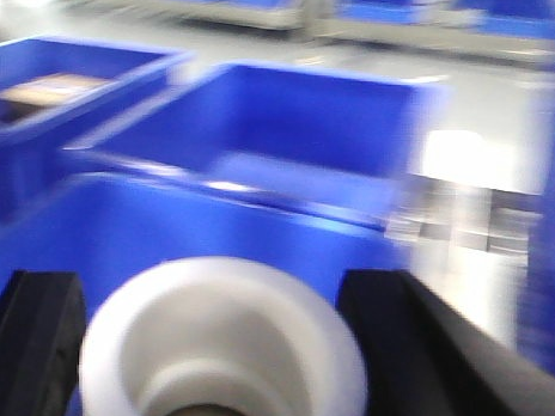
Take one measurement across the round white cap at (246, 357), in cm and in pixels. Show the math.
True span ≈ 4.6 cm
Edges: (80, 357), (361, 357)
Span in pixels = 361 - 80 = 281 px
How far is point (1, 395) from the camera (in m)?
0.081
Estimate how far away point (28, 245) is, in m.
0.501
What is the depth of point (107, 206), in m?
0.571
